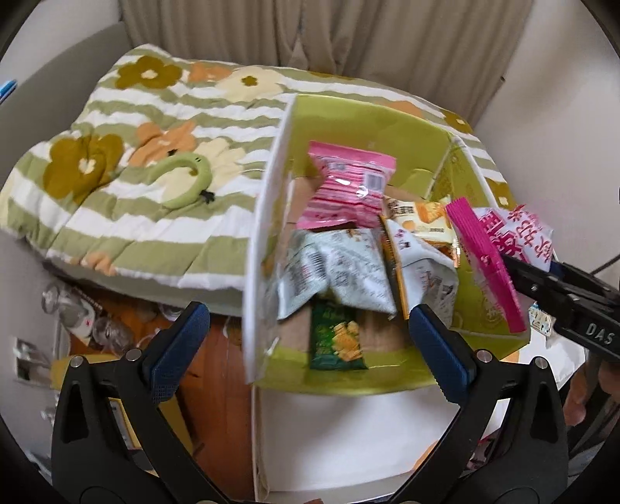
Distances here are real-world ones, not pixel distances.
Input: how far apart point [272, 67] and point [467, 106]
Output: 1.192 m
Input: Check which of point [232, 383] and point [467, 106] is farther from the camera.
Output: Point [467, 106]
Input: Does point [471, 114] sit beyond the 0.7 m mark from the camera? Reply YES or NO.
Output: YES
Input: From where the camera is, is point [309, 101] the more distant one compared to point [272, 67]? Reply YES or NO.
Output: NO
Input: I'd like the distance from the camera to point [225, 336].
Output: 0.886 m
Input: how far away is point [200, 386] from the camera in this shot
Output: 0.757 m
